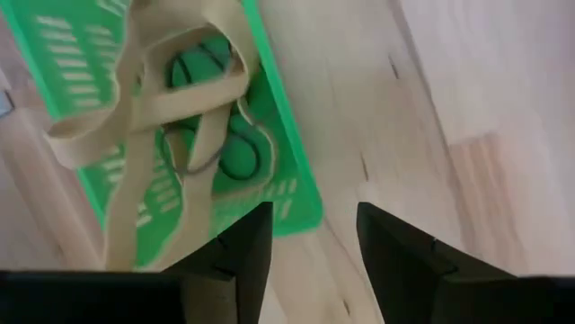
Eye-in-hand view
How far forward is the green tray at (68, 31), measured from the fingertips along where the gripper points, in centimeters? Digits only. 7.0
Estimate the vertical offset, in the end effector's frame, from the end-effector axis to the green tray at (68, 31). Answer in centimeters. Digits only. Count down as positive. -6.7
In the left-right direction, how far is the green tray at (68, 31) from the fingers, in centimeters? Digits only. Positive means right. -12.6
